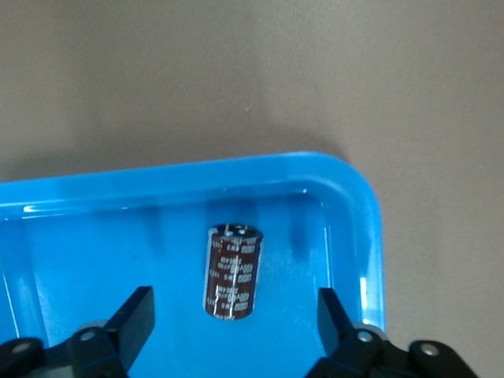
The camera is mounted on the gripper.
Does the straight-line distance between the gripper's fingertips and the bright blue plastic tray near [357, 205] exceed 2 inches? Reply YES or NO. YES
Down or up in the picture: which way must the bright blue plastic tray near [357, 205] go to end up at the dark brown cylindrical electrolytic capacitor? down
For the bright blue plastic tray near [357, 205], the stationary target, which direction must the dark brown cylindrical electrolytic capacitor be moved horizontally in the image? right
